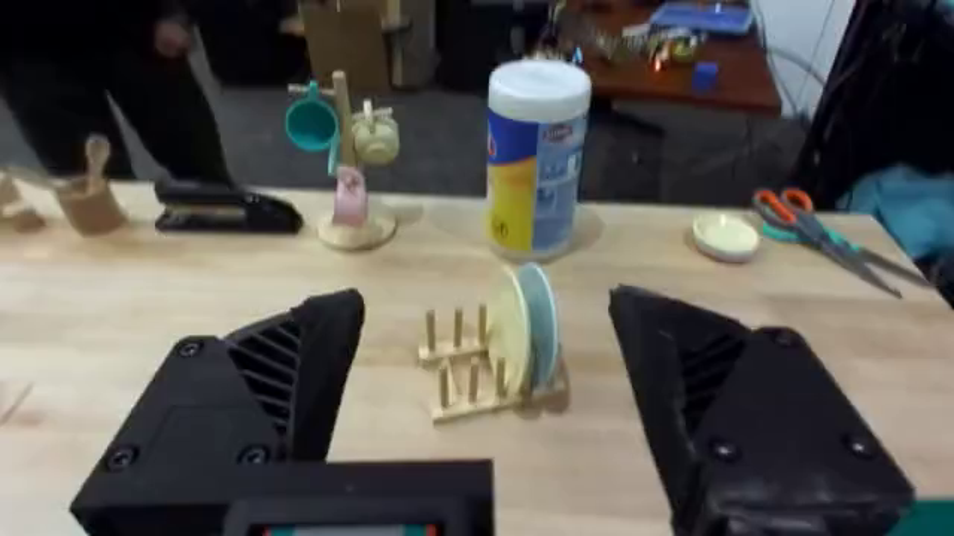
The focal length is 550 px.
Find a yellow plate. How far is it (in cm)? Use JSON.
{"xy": [509, 329], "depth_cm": 48.1}
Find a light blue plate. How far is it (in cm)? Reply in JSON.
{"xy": [531, 276], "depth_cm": 48.4}
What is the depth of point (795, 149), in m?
2.727
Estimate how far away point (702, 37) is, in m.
1.657
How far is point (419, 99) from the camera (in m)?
3.219
